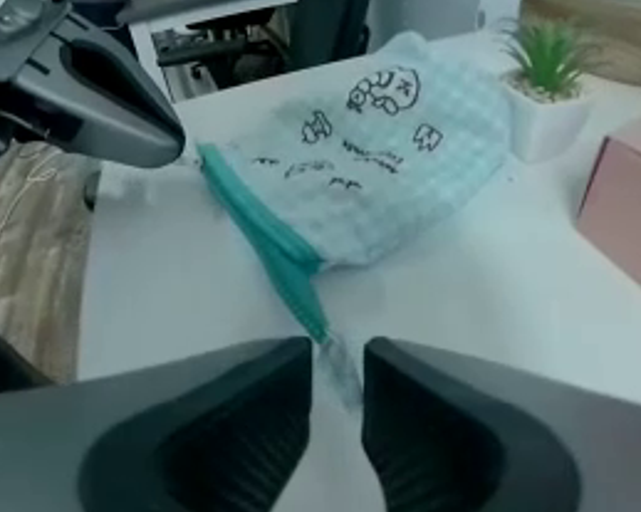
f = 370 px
- For this image, determine the depth of the teal zip at (263, 238). Answer in cm.
- 18.9 cm
- Which is farther away in this picture, the surface at (417, 199) or the surface at (310, 149)?
- The surface at (310, 149)
- Camera-to-surface at (25, 122) range? Answer in cm.
- 16.5 cm
- What's the z-distance of the surface at (407, 117) from the camera? Answer in cm.
- 20.1 cm
- How far is the surface at (315, 162) from me, looking through this camera? Answer in cm.
- 22.2 cm
- distance camera the surface at (134, 127)
Answer in cm.
- 19.2 cm
- Please report the distance between the lens and the surface at (228, 270). Answer in cm.
- 19.2 cm
